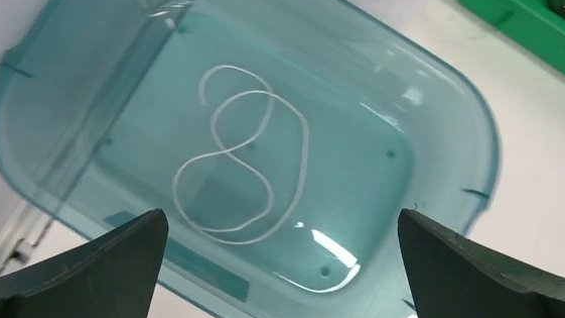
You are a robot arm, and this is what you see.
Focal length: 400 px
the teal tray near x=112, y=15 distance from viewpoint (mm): 338
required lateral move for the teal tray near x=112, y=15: left
